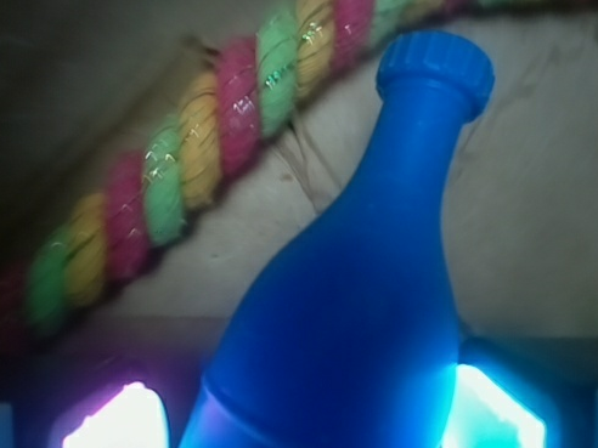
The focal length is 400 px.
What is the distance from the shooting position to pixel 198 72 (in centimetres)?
8.4

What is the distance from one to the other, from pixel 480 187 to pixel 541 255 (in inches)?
0.76

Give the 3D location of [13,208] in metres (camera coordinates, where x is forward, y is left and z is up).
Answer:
(0.083, 0.062, 0.004)

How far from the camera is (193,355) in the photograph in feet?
0.29

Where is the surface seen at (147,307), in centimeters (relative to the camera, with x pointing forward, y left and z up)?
(9.0, 3.5, -1.9)

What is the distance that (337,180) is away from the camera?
87 millimetres

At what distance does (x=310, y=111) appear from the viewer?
88 millimetres

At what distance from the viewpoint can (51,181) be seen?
8.3 cm

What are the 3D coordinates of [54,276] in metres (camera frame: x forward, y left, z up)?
(0.080, 0.051, -0.011)

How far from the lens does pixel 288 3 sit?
84mm

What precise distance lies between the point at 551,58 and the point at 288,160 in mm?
62

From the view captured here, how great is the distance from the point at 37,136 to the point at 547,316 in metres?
0.11

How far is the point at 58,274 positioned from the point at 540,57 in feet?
0.37

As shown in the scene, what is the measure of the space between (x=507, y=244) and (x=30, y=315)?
0.338 feet

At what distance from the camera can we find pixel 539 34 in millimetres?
87

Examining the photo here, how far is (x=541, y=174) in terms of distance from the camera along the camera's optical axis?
0.09 m

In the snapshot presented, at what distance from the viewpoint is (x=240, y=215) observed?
89 millimetres
